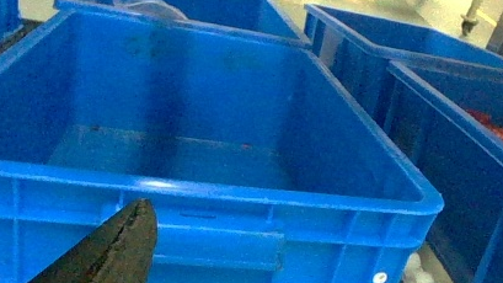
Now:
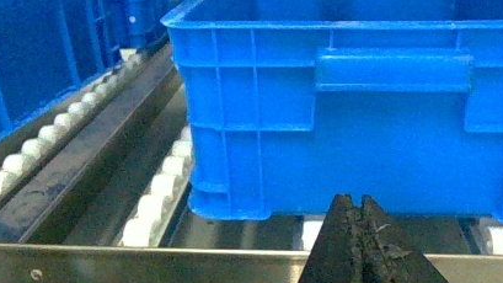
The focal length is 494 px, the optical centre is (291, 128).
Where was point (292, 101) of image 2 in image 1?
hidden
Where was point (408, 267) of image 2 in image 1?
on the gripper
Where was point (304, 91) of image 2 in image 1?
hidden
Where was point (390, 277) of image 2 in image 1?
on the gripper
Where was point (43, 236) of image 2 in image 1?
out of view
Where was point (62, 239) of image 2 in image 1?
out of view
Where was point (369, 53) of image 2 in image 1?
[166, 221]
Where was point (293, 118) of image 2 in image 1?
hidden
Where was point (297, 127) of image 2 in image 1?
out of view
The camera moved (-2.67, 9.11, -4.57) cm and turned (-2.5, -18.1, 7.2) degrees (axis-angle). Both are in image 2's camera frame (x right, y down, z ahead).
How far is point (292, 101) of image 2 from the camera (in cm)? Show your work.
Match in image 1: hidden, so can't triangulate
Depth by eye ≈ 35.4 cm
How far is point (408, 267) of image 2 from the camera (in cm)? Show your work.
Match in image 1: it moves with the camera, so can't triangulate
Depth by eye ≈ 7.6 cm
